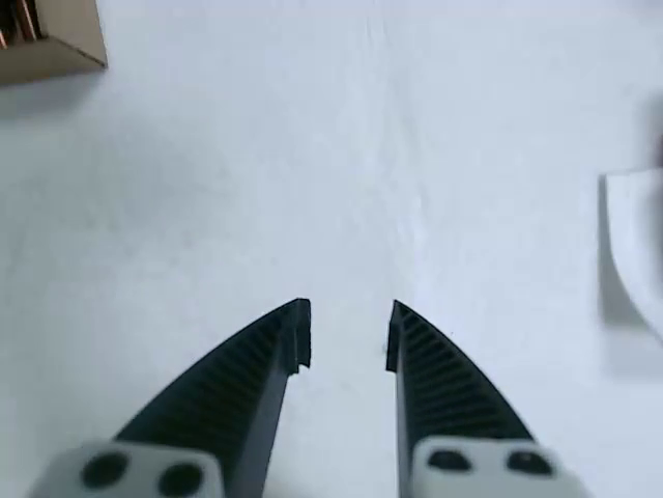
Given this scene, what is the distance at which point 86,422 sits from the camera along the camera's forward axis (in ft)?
0.93

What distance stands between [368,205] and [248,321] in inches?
3.82

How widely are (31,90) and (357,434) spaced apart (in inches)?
10.73

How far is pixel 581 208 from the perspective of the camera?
0.26 m

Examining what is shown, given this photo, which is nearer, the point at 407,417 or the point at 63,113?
the point at 407,417

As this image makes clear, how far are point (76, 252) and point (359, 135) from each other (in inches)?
6.95

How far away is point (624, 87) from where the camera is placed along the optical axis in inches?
10.00

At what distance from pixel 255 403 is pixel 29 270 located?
9.60 inches

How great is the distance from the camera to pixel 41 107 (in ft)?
0.86

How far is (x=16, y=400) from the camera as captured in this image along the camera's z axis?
282 millimetres

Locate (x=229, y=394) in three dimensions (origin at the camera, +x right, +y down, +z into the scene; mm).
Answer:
(-23, 30, 96)

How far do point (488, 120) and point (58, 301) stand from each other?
267 millimetres

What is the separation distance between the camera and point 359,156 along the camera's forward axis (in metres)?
0.26

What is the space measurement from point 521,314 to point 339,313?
0.10 metres

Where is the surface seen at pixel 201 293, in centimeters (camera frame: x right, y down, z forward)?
(-8.1, 2.5, 27.2)

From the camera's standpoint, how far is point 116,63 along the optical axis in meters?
0.26

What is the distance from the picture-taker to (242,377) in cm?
10.1

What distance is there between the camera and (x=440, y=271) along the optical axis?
0.876 feet

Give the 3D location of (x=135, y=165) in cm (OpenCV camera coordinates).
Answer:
(-11.7, -4.7, 26.5)

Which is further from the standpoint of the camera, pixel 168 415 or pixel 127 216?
pixel 127 216
